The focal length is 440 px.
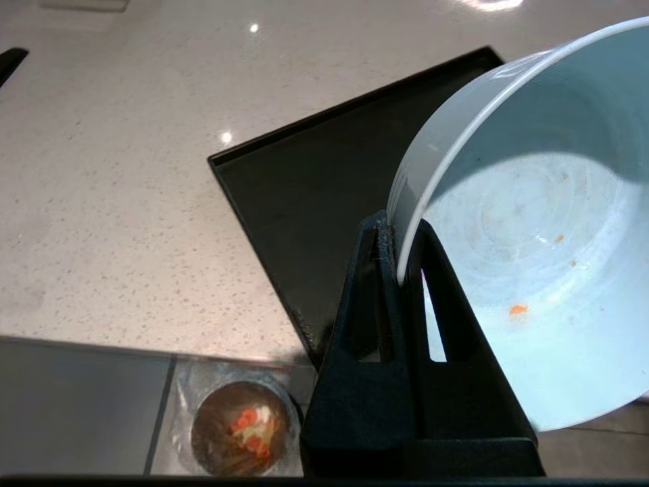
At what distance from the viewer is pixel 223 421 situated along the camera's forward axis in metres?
0.877

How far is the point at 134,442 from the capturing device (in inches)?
34.76

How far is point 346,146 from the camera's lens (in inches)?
17.80

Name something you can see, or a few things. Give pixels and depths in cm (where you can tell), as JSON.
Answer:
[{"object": "trash bin", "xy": [206, 443], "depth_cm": 83.9}, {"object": "pale blue dish", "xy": [598, 222]}, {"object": "black tray", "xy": [316, 196], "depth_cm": 42.9}, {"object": "scraps", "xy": [247, 426], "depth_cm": 89.2}]

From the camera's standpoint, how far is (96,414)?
0.739 metres

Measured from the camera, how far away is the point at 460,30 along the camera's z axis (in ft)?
1.746

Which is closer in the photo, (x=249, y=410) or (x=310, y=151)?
(x=310, y=151)

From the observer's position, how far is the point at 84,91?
18.60 inches

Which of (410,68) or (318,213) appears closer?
(318,213)

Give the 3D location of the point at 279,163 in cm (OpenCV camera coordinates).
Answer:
(-4.3, -7.9, 44.2)

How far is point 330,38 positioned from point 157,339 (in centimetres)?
37.8

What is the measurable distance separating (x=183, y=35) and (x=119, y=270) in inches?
11.07

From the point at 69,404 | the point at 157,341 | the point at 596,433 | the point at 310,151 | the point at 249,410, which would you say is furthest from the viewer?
the point at 596,433

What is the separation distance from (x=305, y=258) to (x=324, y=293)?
1.49 inches

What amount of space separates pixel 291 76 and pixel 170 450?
0.934 m

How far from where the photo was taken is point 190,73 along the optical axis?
1.601 ft

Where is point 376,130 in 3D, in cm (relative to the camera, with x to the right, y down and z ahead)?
(5.6, -11.8, 46.1)

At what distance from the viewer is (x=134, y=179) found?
1.423ft
